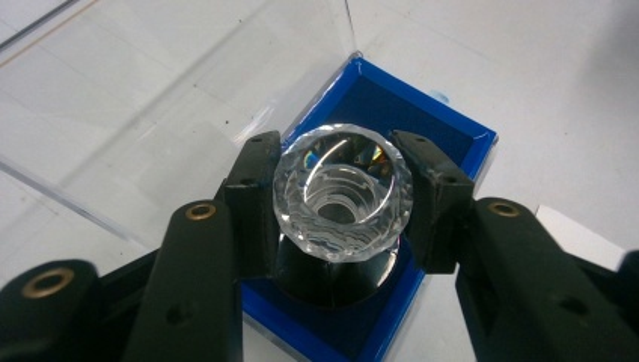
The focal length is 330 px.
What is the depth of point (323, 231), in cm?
8.9
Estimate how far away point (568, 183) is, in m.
0.170
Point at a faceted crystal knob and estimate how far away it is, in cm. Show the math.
Pixel: (342, 184)
Edge pixels: (343, 124), (343, 261)
Size in pixels = 261 - 124 = 137 px
Physical size ≈ 4.0 cm
Depth = focal length × physical size / size in pixels = 330 × 4.0 / 137 = 9.6 cm
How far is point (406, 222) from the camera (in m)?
0.091
